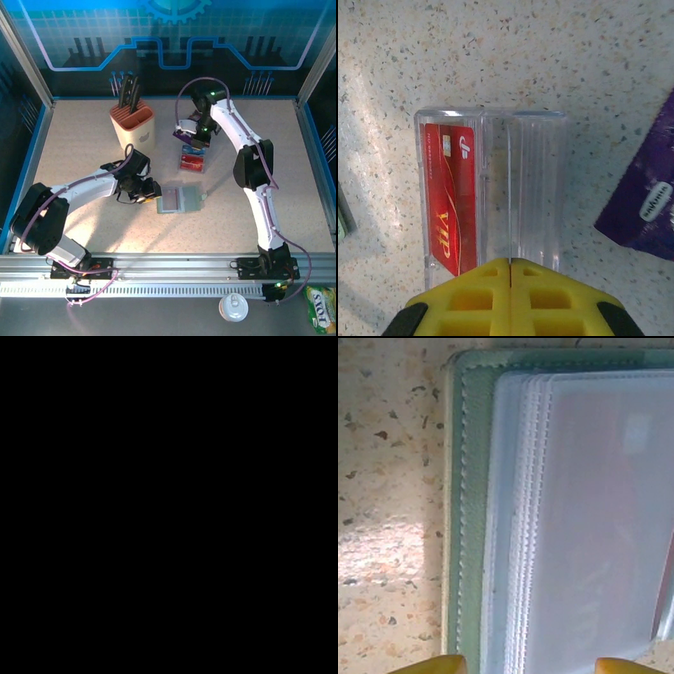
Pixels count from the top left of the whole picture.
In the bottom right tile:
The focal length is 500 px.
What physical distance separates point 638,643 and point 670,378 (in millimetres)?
87

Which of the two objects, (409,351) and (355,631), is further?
(355,631)

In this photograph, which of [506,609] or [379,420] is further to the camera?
[506,609]

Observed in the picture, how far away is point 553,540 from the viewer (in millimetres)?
129

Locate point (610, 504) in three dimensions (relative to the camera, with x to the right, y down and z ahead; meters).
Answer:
(0.028, 0.000, 0.133)

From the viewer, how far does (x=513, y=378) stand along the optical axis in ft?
0.355

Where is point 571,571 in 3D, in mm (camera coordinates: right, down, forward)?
(18, 18, 136)

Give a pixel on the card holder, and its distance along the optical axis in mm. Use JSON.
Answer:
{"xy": [626, 515], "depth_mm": 138}

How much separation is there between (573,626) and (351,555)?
6.6cm

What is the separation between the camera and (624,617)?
154 mm

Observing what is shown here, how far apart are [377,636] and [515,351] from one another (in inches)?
3.13

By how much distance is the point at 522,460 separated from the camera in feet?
0.382

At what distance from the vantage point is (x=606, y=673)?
0.266 feet

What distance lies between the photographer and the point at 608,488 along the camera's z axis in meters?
0.131

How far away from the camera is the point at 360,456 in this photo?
0.362 feet

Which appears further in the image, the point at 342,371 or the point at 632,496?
the point at 632,496

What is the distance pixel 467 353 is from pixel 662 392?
0.177 ft

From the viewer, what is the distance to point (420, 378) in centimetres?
11.0
